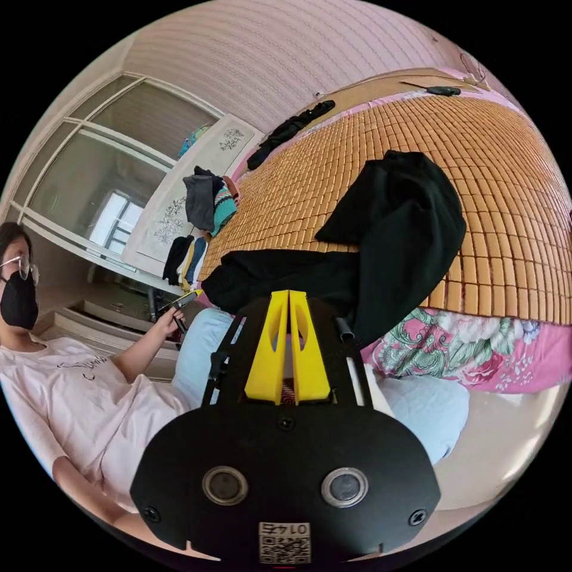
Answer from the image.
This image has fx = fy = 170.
1. How far does the camera sit from the surface at <179, 243>?
78.8 cm
2. Could you estimate how far the surface at <204, 151> is from the camera?
97.0 cm
3. Is the surface at <398, 219> out past 9 cm from the camera? Answer yes or no.
yes
4. The surface at <204, 151> to the surface at <398, 219>, how far?
155.3 cm
5. please estimate depth for the surface at <332, 337>
8.0 cm
